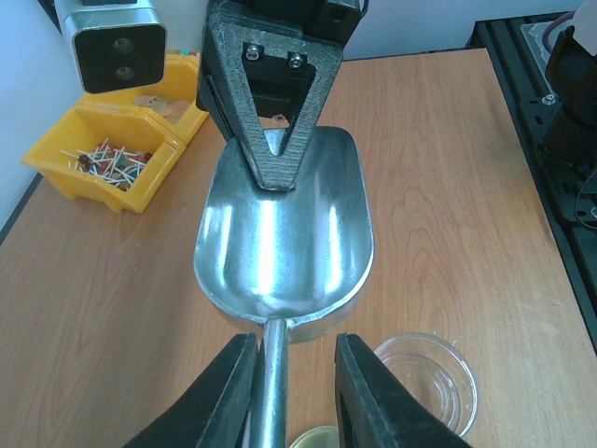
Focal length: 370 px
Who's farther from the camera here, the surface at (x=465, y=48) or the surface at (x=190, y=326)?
The surface at (x=465, y=48).
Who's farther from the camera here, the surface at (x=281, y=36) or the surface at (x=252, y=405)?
The surface at (x=281, y=36).
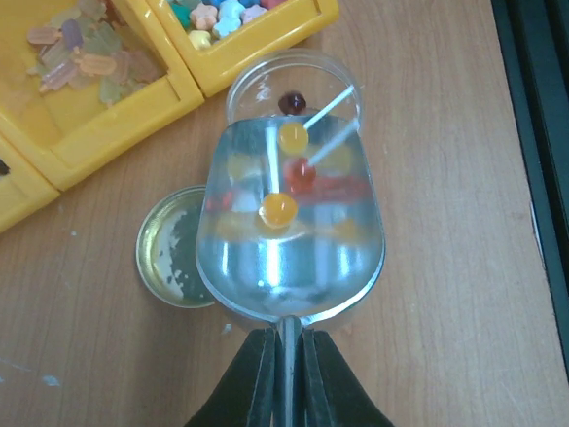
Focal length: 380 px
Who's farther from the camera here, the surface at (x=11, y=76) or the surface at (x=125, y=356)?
The surface at (x=11, y=76).
